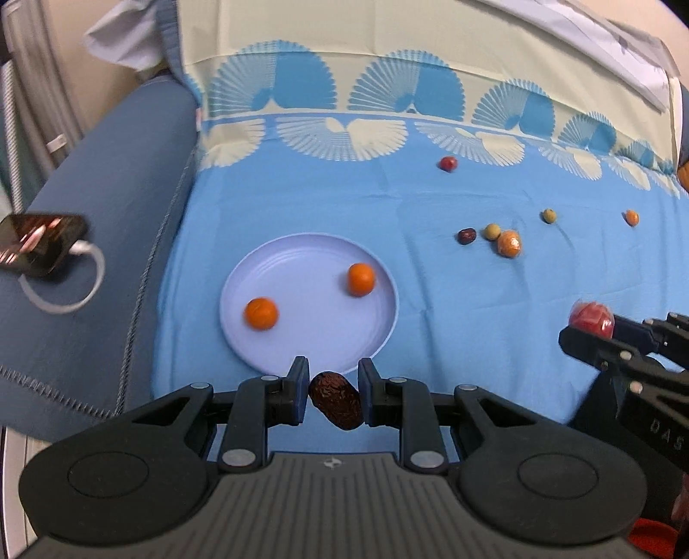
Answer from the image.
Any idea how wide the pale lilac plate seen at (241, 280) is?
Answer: 7.8 inches
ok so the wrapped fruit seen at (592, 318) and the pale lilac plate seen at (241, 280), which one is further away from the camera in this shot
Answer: the pale lilac plate
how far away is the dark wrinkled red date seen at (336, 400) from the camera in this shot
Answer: 5.1 inches
